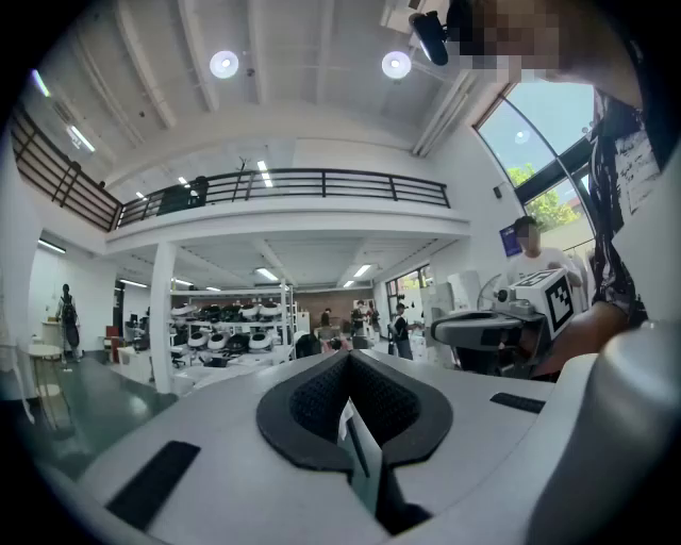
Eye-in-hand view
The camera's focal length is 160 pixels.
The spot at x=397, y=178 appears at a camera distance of 2873 mm.
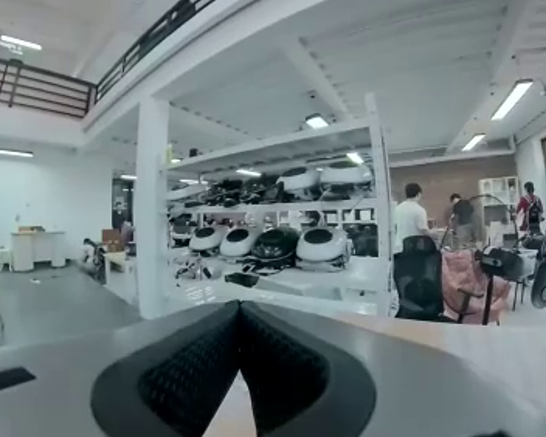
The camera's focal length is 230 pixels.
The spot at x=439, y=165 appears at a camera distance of 5129 mm.
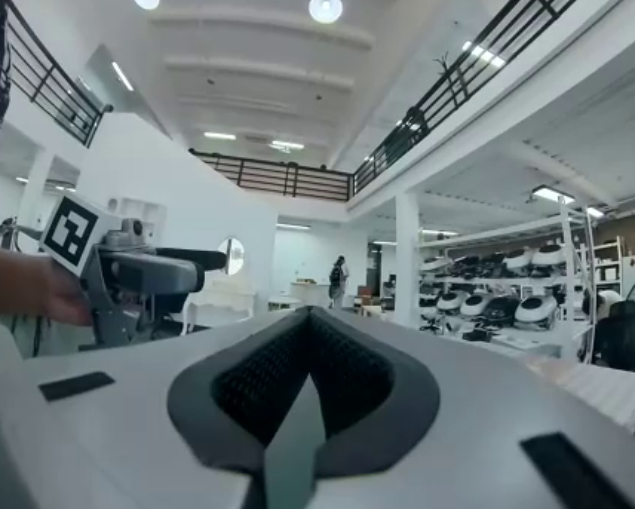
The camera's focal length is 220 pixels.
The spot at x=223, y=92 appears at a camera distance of 5481 mm.
